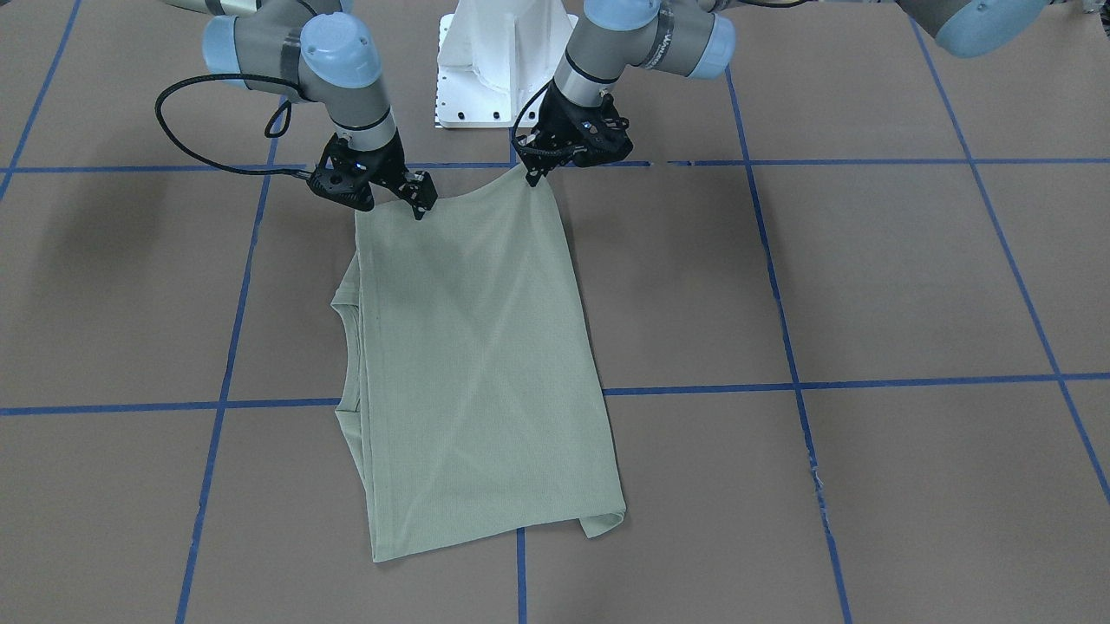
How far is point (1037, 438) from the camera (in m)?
0.845
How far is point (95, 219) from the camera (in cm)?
92.2
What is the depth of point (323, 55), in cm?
62.1
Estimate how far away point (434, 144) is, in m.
1.016
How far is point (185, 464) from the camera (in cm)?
78.0
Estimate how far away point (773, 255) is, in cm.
95.7
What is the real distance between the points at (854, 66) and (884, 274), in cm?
45.0
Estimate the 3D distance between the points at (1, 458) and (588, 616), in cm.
77.6
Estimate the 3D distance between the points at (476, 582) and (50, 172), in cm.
92.4
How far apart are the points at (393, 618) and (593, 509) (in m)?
0.272
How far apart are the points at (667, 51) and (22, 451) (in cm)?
95.7
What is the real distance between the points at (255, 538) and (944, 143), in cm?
126.2
